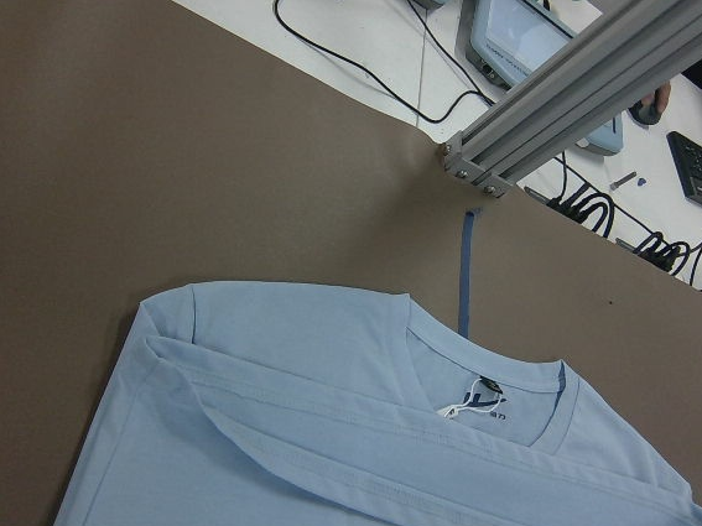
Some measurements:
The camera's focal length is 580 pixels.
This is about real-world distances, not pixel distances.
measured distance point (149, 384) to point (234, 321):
0.063 m
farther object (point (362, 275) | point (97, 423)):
Point (362, 275)
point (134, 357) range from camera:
0.310 m
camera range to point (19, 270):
0.297 m
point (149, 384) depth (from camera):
0.308 m
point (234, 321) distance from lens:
0.349 m
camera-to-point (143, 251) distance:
0.337 m
